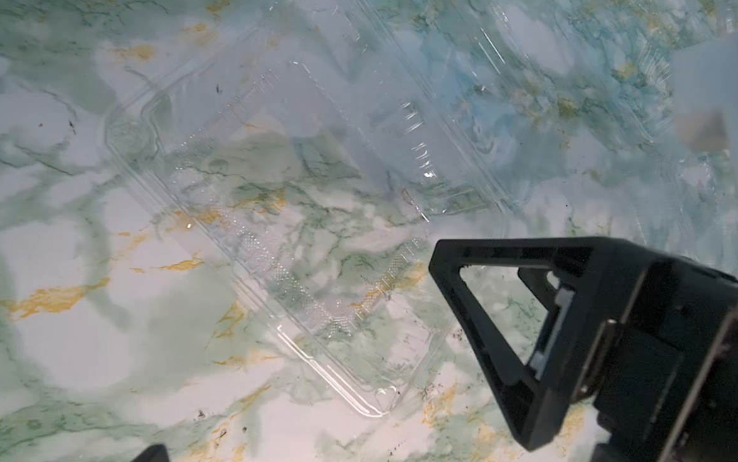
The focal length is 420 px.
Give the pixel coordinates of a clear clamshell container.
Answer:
[303, 185]

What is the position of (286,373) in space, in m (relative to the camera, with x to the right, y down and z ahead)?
(-0.045, 0.074, 0.238)

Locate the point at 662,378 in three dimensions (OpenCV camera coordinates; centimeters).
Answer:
(8.2, 3.8, 11.8)

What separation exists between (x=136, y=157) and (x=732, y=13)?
64.4 centimetres

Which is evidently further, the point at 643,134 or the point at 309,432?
the point at 643,134

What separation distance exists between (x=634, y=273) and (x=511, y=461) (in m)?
0.234

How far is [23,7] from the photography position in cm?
19.6

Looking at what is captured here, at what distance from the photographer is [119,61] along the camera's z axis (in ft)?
0.695

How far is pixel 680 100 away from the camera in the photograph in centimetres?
14.6

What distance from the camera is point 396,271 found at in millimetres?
273

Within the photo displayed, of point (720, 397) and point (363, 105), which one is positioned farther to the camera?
point (363, 105)

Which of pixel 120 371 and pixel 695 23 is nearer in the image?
pixel 120 371

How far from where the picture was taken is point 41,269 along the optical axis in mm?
194

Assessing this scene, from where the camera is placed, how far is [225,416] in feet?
0.731

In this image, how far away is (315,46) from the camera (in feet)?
0.846

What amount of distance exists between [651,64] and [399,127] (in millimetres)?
300

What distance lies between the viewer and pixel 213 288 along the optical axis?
0.225 metres

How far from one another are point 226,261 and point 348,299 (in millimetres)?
74
